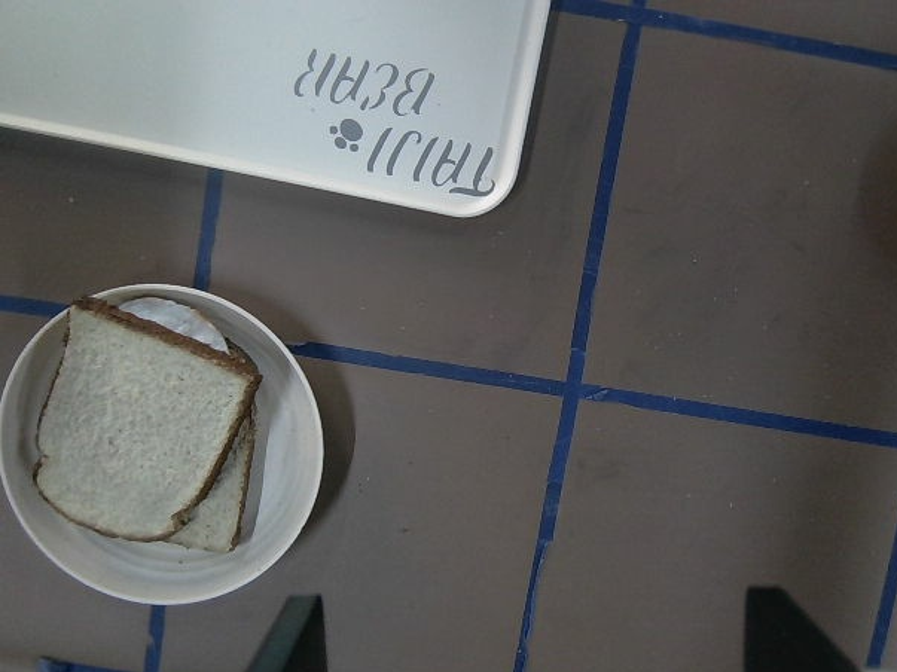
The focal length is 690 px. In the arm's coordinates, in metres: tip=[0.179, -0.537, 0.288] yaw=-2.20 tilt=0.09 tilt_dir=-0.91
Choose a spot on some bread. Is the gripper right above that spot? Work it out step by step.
Bread: pixel (146, 408)
Going straight down, the gripper lands at: (488, 436)
Offset right in the image ≈ -0.197 m
Offset up in the image ≈ 0.028 m
Image right, in the arm's axes = (cos(yaw), sin(yaw)) = (cos(-2.20), sin(-2.20)) = (-0.589, -0.808)
Image up, in the arm's axes = (-sin(yaw), cos(yaw)) = (0.808, -0.589)
Move = offset right × image right + offset up × image up = -0.197 × (-0.589, -0.808) + 0.028 × (0.808, -0.589) = (0.139, 0.143) m
Goal = tip + move = (0.179, -0.537) + (0.139, 0.143) = (0.318, -0.394) m
Distance to move = √(0.139² + 0.143²) = 0.199 m
Lined up (within 0.02 m)? 0.199 ≥ 0.02, so no
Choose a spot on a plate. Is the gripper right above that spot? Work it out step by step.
Plate: pixel (153, 573)
Going straight down, the gripper lands at: (488, 436)
Offset right in the image ≈ -0.216 m
Offset up in the image ≈ -0.082 m
Image right, in the arm's axes = (cos(yaw), sin(yaw)) = (cos(-2.20), sin(-2.20)) = (-0.589, -0.808)
Image up, in the arm's axes = (-sin(yaw), cos(yaw)) = (0.808, -0.589)
Move = offset right × image right + offset up × image up = -0.216 × (-0.589, -0.808) + (-0.082) × (0.808, -0.589) = (0.061, 0.223) m
Goal = tip + move = (0.179, -0.537) + (0.061, 0.223) = (0.240, -0.314) m
Distance to move = √(0.061² + 0.223²) = 0.231 m
Lined up (within 0.02 m)? 0.231 ≥ 0.02, so no
